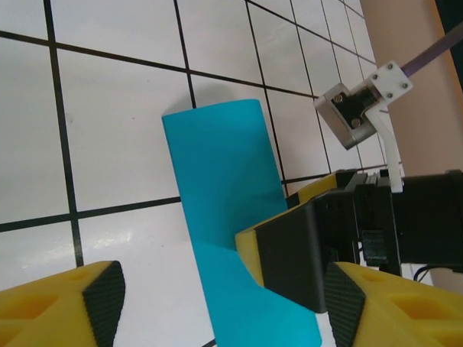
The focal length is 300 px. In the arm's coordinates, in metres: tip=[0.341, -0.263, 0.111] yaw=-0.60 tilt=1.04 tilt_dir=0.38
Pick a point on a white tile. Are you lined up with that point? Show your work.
White tile: at (20, 167)
Going straight down, the gripper lands at: (95, 272)
Error right in the image ≈ -0.045 m
Error up in the image ≈ 0.049 m
Image right, in the arm's axes = (cos(yaw), sin(yaw)) = (cos(-0.60), sin(-0.60)) = (0.825, -0.565)
Image up, in the arm's axes = (-sin(yaw), cos(yaw)) = (0.565, 0.825)
Move = error right × image right + error up × image up = -0.045 × (0.825, -0.565) + 0.049 × (0.565, 0.825) = (-0.009, 0.066) m
New position = tip + move = (0.341, -0.263) + (-0.009, 0.066) = (0.332, -0.197) m
Distance to move = √((-0.009)² + 0.066²) = 0.067 m
Lined up (within 0.02 m)? 0.067 ≥ 0.02, so no
